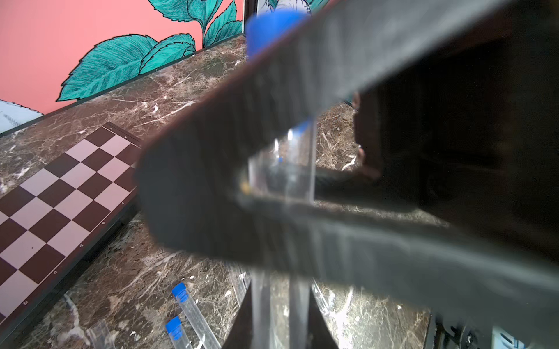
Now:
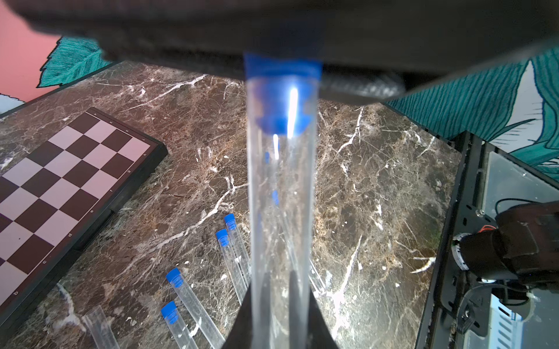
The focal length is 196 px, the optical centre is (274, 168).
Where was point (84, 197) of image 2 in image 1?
[96, 209]
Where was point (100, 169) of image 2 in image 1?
[113, 182]
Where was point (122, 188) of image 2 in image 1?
[133, 200]
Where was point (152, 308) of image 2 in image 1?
[156, 323]
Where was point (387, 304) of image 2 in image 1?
[389, 326]
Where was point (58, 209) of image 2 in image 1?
[71, 220]
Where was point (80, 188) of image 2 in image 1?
[94, 199]
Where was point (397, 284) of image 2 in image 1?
[400, 307]
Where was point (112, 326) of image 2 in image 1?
[115, 341]
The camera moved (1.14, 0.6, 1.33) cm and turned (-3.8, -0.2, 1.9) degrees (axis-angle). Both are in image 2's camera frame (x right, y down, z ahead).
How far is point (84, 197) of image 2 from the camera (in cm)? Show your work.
Same point in image 1: (96, 209)
Lens distortion: small
Without the rotation = (96, 209) rotated by (3.8, 0.2, -1.9) degrees = (101, 201)
Disparity in x = 101 - 84 = 17 px
Pixels from centre = 101 - 274 = -173 px
Depth = (focal length · move right - pixels from centre · move ahead) / disparity = (196 · 1.14 - (-173) · 1.33) / 17 = (223.44 - (-230.09)) / 17 = 453.53 / 17 = 26.7 cm
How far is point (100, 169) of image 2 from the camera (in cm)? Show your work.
Same point in image 1: (113, 182)
Lens distortion: small
Without the rotation = (113, 182) rotated by (3.8, 0.2, -1.9) degrees = (115, 174)
Disparity in x = 115 - 100 = 15 px
Pixels from centre = 115 - 274 = -159 px
Depth = (focal length · move right - pixels from centre · move ahead) / disparity = (196 · 1.14 - (-159) · 1.33) / 15 = (223.44 - (-211.47)) / 15 = 434.91 / 15 = 29.0 cm
